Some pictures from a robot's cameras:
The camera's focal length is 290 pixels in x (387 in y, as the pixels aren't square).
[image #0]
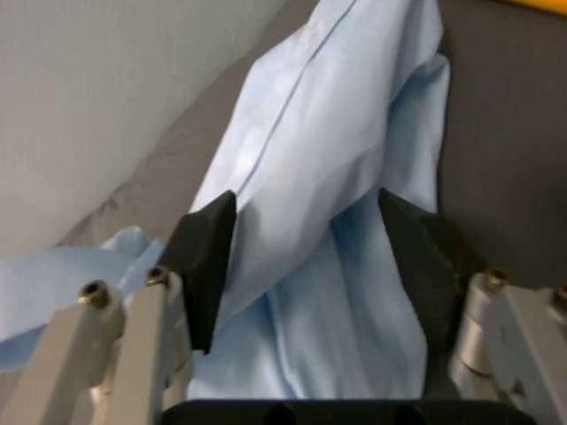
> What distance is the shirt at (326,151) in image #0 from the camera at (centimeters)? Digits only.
15
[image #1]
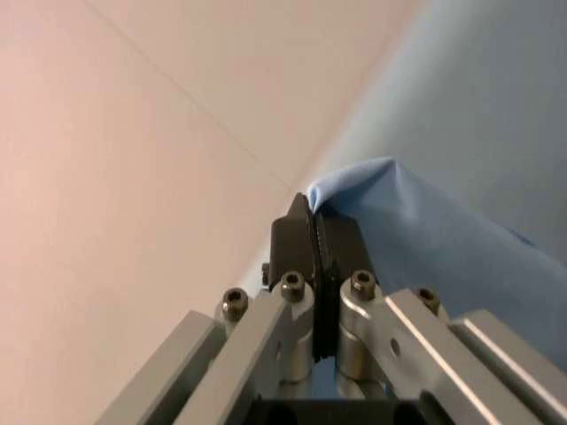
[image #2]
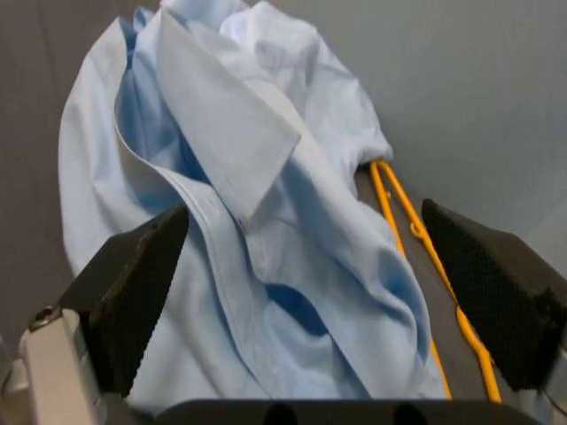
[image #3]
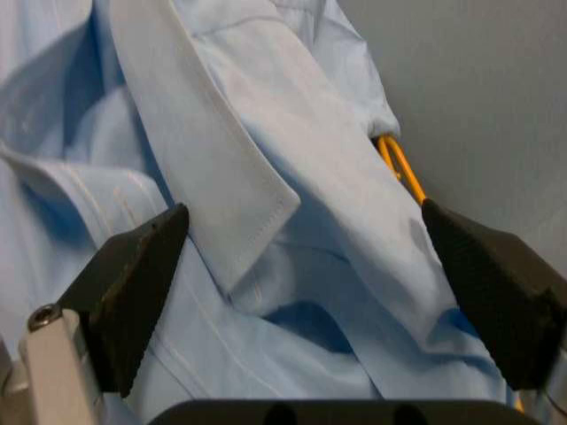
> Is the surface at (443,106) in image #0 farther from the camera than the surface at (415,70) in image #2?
no
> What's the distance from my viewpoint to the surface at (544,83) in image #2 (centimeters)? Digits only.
42
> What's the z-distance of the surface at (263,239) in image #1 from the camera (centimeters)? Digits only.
64
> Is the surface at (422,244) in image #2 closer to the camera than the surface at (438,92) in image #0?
no
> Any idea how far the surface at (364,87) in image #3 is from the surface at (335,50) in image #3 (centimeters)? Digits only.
6
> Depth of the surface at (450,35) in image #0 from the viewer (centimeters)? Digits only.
20
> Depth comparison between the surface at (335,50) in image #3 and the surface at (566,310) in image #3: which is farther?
surface at (335,50) in image #3
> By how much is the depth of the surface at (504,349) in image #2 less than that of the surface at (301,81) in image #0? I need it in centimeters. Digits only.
8
